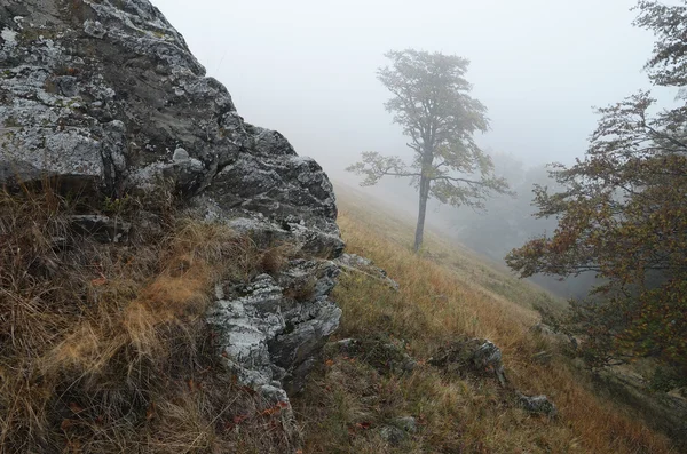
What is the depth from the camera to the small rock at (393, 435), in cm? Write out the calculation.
Edge pixels: (380, 428), (403, 440)
Real span across the line of sight ≈ 28.1 cm
Span in the image = √((403 - 380)² + (440 - 428)²) = 26 px
Focal length ≈ 360 px
Distance = focal length × real span / span in the image = 360 × 28.1 / 26 = 389.1 cm
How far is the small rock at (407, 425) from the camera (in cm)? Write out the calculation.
Edge pixels: (394, 424), (417, 424)
Real span across the line of sight ≈ 25.1 cm
Span in the image = 417 - 394 = 23 px
Distance = focal length × real span / span in the image = 360 × 25.1 / 23 = 392.9 cm
